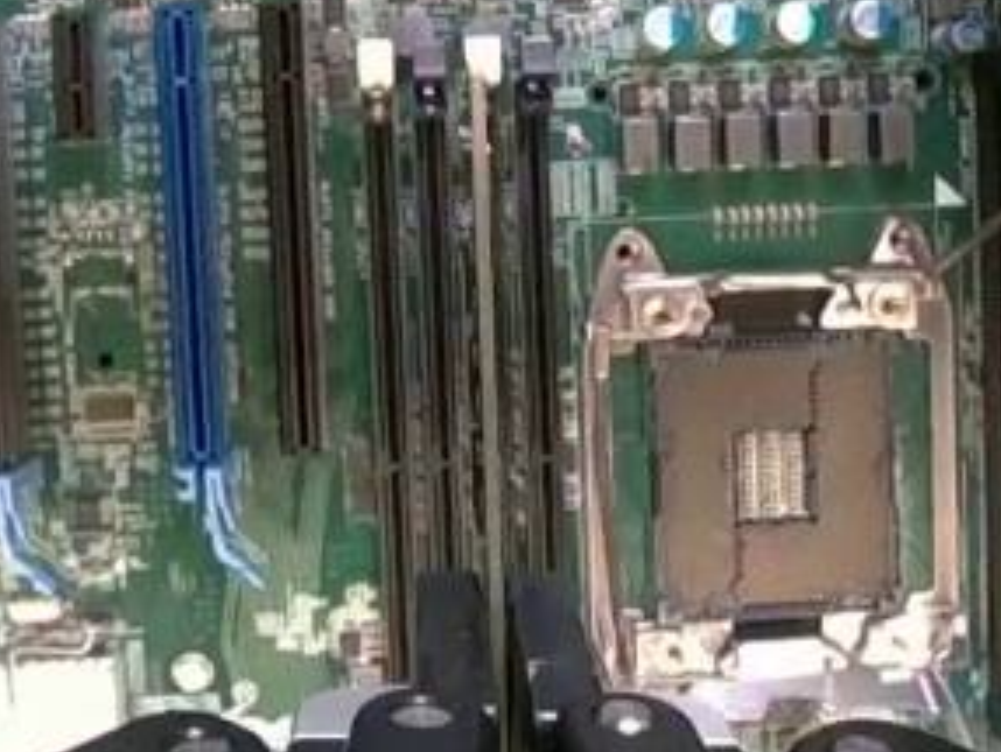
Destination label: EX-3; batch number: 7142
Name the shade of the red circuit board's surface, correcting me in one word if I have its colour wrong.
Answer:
Green
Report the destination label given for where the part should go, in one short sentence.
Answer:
The part should go to EX-3.
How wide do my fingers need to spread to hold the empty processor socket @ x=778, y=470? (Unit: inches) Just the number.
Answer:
2
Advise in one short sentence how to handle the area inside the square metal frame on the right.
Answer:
Avoid touching the socket's delicate contacts, and keep tools and debris away from it.
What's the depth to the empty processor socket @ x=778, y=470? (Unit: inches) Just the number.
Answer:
11
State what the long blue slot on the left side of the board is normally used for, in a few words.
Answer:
Plugging in an expansion card
